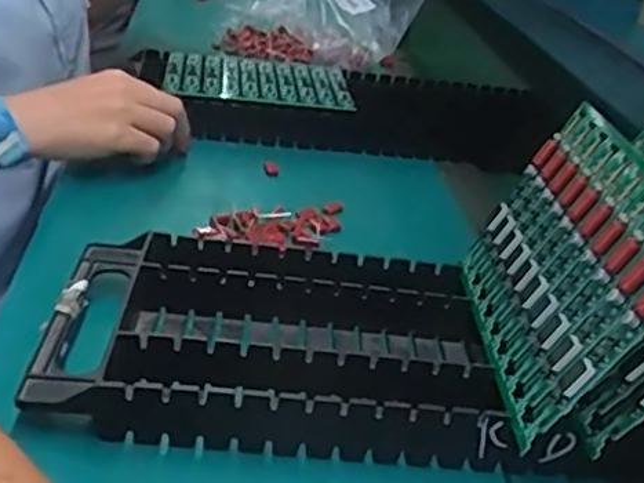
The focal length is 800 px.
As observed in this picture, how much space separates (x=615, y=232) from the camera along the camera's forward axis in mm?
354

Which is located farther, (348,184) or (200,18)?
(200,18)

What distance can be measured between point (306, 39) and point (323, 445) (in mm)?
581

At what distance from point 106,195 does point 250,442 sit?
27.4cm

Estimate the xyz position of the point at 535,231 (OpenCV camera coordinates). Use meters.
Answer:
(0.114, -0.006, 0.421)

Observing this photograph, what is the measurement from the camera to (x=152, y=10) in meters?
1.02

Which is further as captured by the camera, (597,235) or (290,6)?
(290,6)

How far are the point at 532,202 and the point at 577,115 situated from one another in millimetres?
64

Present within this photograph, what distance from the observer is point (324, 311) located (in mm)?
444

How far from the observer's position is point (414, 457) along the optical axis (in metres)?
0.37

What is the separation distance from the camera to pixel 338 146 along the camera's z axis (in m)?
0.69

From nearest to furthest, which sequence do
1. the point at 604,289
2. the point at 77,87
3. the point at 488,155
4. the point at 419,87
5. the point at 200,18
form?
the point at 604,289 → the point at 77,87 → the point at 488,155 → the point at 419,87 → the point at 200,18

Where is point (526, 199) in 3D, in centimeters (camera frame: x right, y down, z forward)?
(11.5, -2.4, 44.4)

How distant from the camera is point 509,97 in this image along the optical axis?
796mm

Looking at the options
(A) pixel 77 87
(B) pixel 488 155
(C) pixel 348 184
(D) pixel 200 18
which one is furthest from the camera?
(D) pixel 200 18

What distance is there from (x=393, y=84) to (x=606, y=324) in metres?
0.51

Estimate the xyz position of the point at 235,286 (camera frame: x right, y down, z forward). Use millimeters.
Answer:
(-47, 25, 437)

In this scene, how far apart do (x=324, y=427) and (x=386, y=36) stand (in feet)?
2.30

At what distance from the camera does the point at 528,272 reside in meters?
0.40

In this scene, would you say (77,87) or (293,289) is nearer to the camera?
(293,289)

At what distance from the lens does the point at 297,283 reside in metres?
0.44

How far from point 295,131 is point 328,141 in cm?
3.0

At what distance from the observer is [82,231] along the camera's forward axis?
1.785 feet
